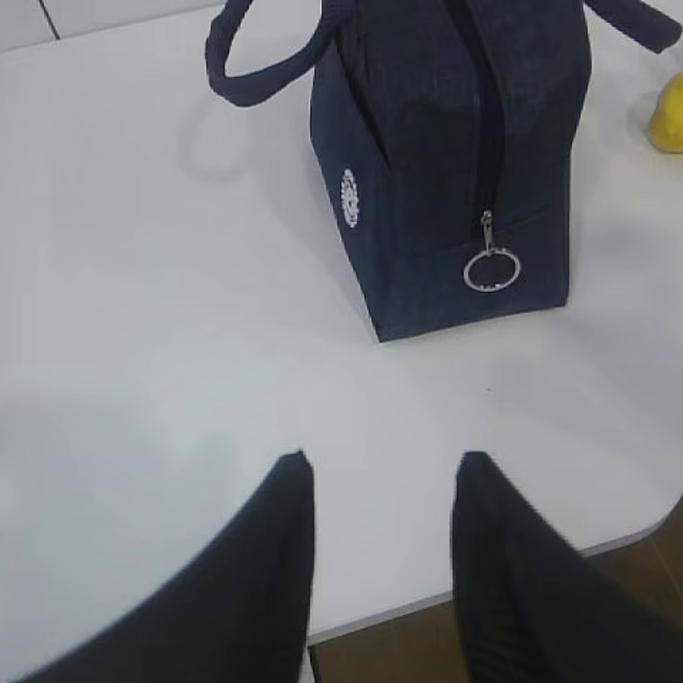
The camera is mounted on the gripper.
The forward distance from the fingertips along the gripper's axis to the white logo is 30.6 cm.
The lateral move that lines the hand up with the navy loop handle at column 246, row 91 is 6.9 cm to the left.
In the camera picture, the jaws need to travel toward the navy loop handle at column 246, row 91 by going up.
